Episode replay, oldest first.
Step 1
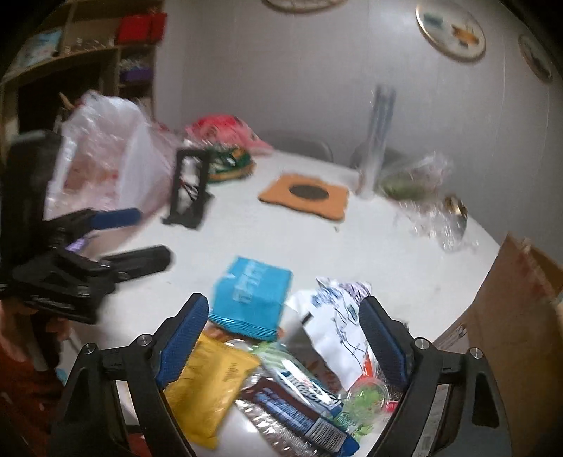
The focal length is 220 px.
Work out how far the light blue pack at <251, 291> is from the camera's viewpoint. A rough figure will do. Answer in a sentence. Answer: Relative to the camera, the light blue pack at <251, 291> sits at a depth of 20 centimeters.
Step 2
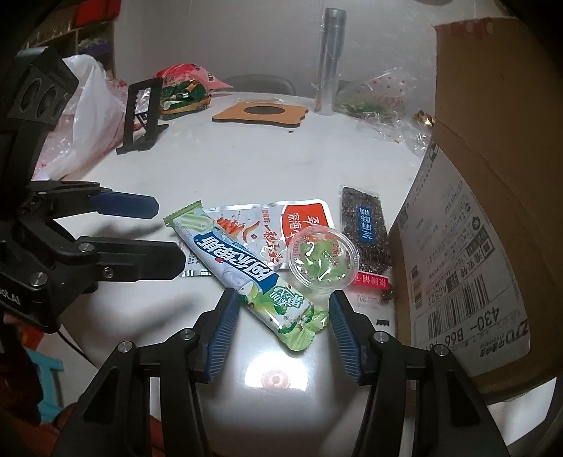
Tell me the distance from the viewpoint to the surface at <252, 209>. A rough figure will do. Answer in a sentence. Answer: The surface at <252, 209> lies at roughly 19 centimeters from the camera.
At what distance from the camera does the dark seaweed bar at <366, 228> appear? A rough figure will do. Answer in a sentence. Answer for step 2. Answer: The estimated depth of the dark seaweed bar at <366, 228> from the camera is 17 centimeters.
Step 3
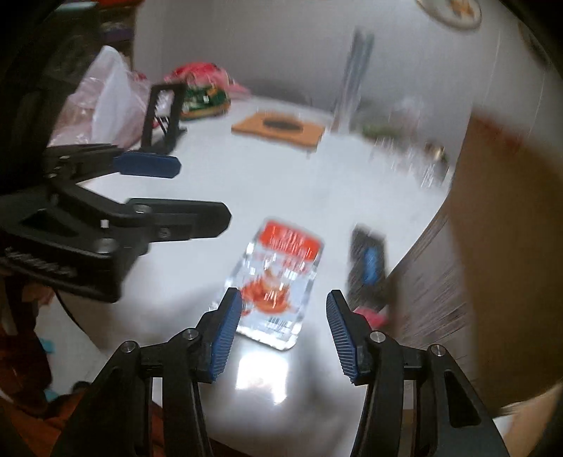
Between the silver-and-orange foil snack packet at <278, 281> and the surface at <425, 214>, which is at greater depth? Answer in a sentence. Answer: When the silver-and-orange foil snack packet at <278, 281> and the surface at <425, 214> are compared by camera distance, the farther is the surface at <425, 214>.
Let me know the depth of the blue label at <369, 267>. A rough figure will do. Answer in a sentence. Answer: The estimated depth of the blue label at <369, 267> from the camera is 20 centimeters.
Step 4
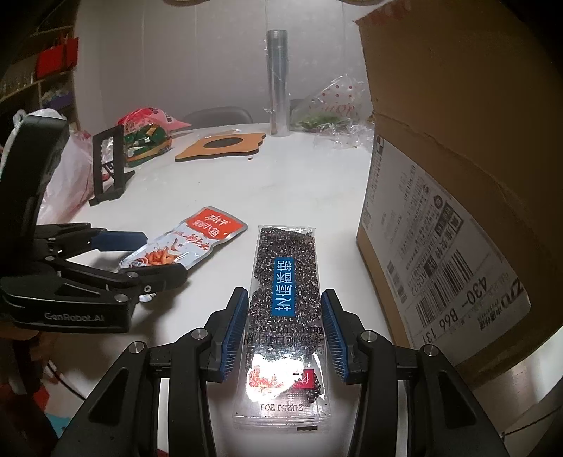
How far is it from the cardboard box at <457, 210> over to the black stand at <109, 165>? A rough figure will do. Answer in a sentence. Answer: Measured point to point, the cardboard box at <457, 210> and the black stand at <109, 165> are 49 centimeters apart.
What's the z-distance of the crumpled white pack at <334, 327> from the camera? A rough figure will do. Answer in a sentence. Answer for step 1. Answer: Seen from the camera, the crumpled white pack at <334, 327> lies at a depth of 16 centimeters.
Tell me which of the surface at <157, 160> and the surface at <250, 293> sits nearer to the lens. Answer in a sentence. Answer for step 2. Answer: Between the surface at <250, 293> and the surface at <157, 160>, the nearer to the camera turns out to be the surface at <250, 293>.
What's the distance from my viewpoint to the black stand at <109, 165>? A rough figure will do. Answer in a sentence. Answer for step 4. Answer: The black stand at <109, 165> lies at roughly 30 centimeters from the camera.
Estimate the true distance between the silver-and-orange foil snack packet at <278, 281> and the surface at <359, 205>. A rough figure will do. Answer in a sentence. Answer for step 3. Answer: As the crow flies, the silver-and-orange foil snack packet at <278, 281> to the surface at <359, 205> is 18 centimeters.
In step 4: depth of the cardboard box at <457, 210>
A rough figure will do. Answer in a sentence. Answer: In camera coordinates, the cardboard box at <457, 210> has a depth of 6 centimeters.
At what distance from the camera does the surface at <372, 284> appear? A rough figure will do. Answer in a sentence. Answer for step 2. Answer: Looking through the camera, the surface at <372, 284> is about 14 centimeters away.
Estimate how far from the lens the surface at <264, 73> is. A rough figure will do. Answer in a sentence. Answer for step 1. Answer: From the lens, the surface at <264, 73> is about 100 centimeters away.
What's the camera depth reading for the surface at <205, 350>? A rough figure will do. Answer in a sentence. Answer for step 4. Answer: The distance between the camera and the surface at <205, 350> comes out to 7 centimeters.
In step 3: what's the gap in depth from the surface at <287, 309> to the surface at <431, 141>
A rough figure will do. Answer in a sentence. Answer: The depth of the surface at <431, 141> exceeds that of the surface at <287, 309> by 30 centimeters.
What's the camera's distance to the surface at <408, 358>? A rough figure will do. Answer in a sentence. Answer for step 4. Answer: In camera coordinates, the surface at <408, 358> has a depth of 6 centimeters.
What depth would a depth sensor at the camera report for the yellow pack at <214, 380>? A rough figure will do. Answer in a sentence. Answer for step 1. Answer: The depth of the yellow pack at <214, 380> is 14 centimeters.
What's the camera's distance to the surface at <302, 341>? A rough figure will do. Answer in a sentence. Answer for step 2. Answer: The surface at <302, 341> appears at a camera distance of 11 centimeters.
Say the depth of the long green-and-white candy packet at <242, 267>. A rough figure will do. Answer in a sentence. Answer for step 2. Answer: Relative to the camera, the long green-and-white candy packet at <242, 267> sits at a depth of 14 centimeters.
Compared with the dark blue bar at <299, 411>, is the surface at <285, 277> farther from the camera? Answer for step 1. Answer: yes
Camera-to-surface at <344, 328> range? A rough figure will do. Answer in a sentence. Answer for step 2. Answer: The surface at <344, 328> sits 9 centimeters from the camera.
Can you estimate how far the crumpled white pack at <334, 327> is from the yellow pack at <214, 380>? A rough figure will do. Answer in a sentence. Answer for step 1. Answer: The distance separating the yellow pack at <214, 380> and the crumpled white pack at <334, 327> is roughly 11 centimeters.
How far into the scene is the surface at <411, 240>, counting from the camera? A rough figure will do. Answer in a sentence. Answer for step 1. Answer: The distance from the camera to the surface at <411, 240> is 40 centimeters.
